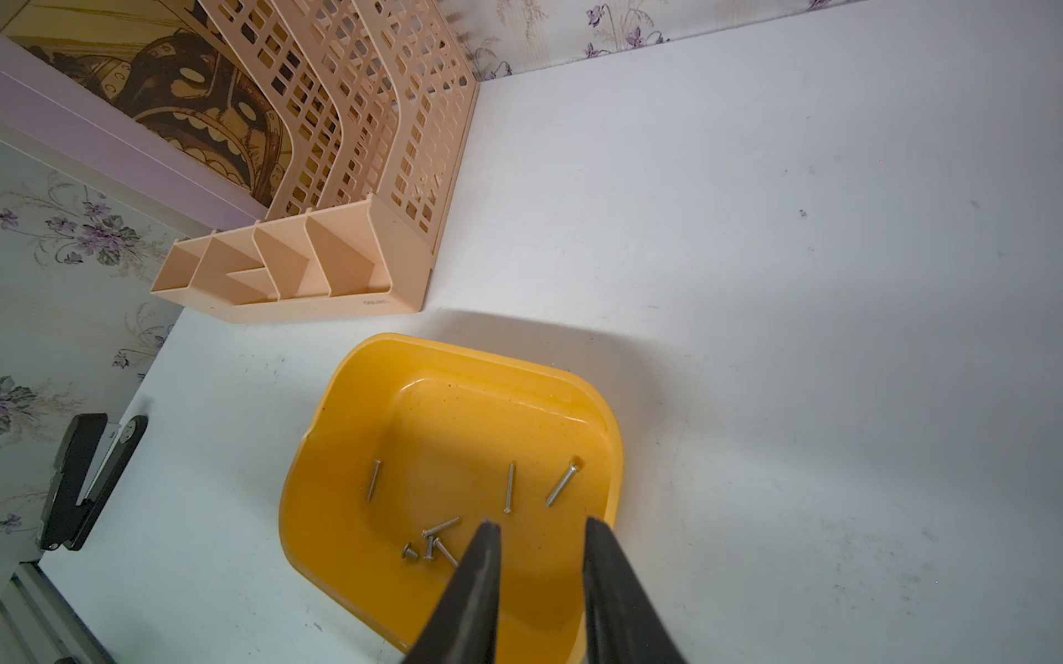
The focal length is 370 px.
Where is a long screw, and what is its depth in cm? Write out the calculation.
Location: (573, 466)
Edge pixels: (548, 506), (575, 465)
Size in the image = √((575 - 548)² + (506 - 465)²) = 49 px
Real size ≈ 3.3 cm
Depth = focal length · real size / size in the image = 370 · 3.3 / 49 = 24.9 cm
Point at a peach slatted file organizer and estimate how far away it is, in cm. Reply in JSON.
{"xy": [360, 67], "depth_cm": 42.8}
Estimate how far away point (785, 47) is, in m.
0.336
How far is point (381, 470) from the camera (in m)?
0.329
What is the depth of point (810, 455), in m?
0.224
